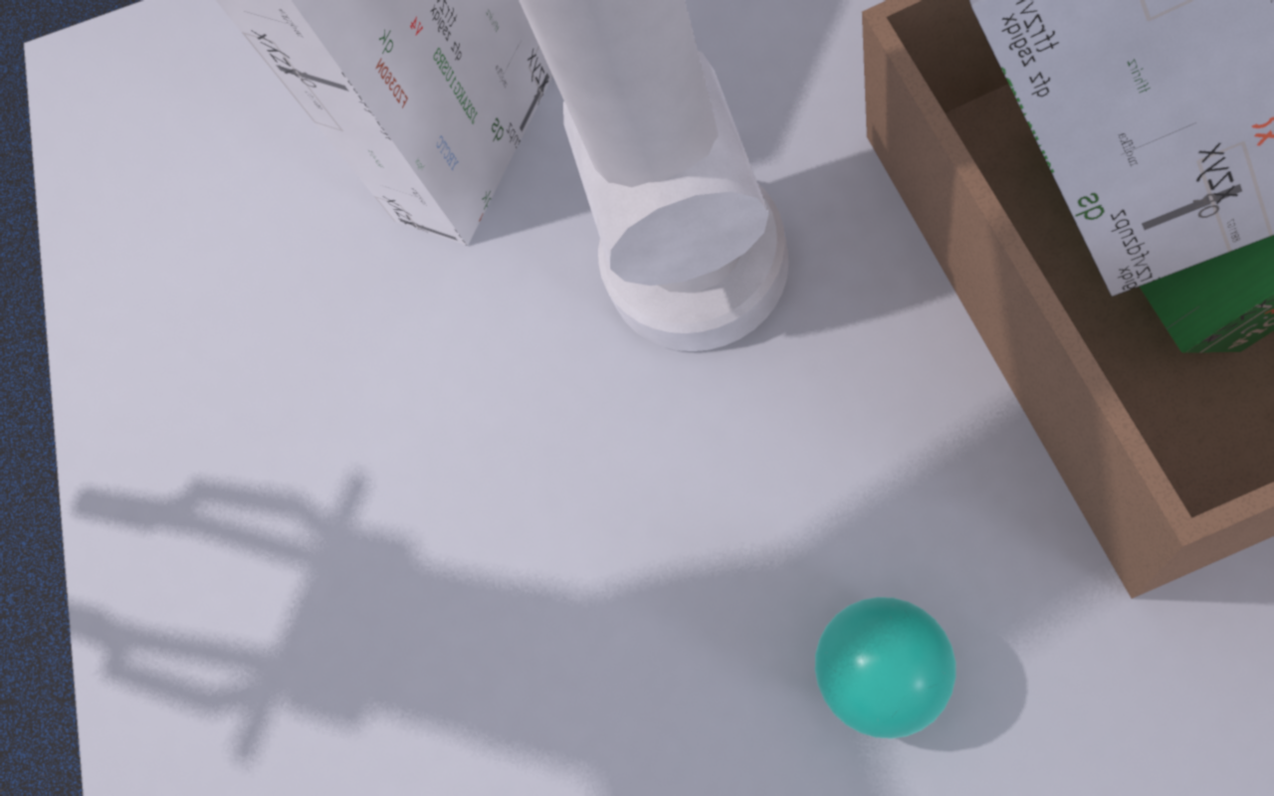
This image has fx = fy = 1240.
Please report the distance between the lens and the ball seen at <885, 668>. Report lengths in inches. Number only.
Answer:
22.3
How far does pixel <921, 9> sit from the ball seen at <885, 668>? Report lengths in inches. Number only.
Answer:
12.8
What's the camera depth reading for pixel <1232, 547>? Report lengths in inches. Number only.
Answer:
23.1
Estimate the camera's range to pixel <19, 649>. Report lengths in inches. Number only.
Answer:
62.0
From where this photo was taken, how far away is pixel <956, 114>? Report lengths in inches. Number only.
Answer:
28.4
